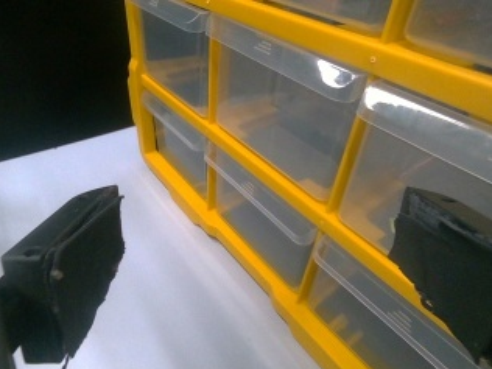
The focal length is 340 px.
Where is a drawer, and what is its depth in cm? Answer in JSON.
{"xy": [285, 229], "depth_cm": 22.0}
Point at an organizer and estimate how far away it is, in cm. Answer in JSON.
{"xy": [288, 92], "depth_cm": 19.3}
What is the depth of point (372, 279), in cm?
18.0
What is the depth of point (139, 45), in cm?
32.4
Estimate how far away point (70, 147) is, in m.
0.446
